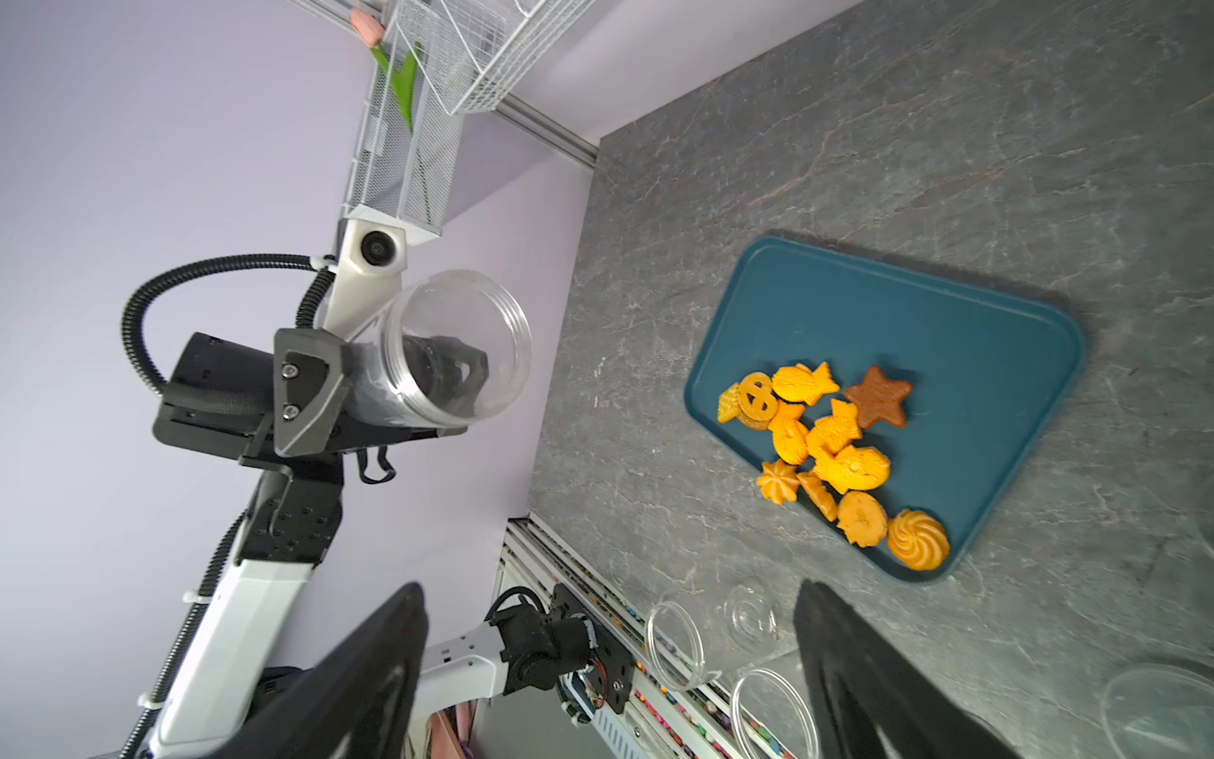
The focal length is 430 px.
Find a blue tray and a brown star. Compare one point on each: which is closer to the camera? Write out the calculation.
Blue tray: pixel (988, 351), depth ~ 32.5 cm
Brown star: pixel (879, 396), depth ~ 36.4 cm
Comparison: 32.5 < 36.4
Closer: blue tray
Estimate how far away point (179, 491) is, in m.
0.565
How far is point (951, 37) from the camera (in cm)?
38.5
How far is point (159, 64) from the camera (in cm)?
52.0
